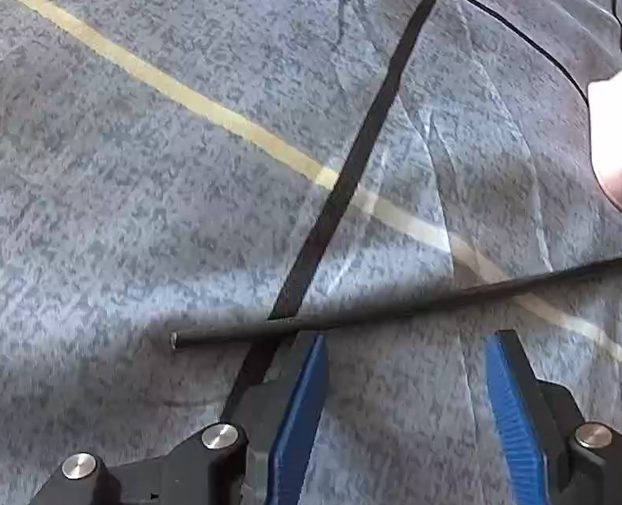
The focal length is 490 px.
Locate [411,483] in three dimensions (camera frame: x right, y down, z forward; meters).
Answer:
(0.026, 0.066, 0.126)

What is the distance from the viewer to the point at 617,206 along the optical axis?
223 millimetres

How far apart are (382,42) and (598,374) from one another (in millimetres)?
164

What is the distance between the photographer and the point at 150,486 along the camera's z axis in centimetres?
7.3

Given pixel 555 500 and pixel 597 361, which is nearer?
pixel 555 500

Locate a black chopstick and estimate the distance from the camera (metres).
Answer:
[417,302], 0.148 metres

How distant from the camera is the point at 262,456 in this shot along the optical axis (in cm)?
7.6

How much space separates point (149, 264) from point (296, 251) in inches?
1.63

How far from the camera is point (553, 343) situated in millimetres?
165

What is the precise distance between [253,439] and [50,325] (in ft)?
0.198

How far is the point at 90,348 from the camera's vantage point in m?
0.108

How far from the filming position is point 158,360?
0.373 ft

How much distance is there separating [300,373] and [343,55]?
0.123 meters

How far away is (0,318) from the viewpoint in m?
0.100

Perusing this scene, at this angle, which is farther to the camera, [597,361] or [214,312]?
[597,361]

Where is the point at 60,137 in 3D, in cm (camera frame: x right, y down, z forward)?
(-7.2, -3.0, 12.1)

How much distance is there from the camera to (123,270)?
11.8cm

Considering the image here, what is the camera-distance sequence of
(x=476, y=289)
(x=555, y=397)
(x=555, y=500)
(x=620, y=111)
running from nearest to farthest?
(x=555, y=500) < (x=555, y=397) < (x=476, y=289) < (x=620, y=111)
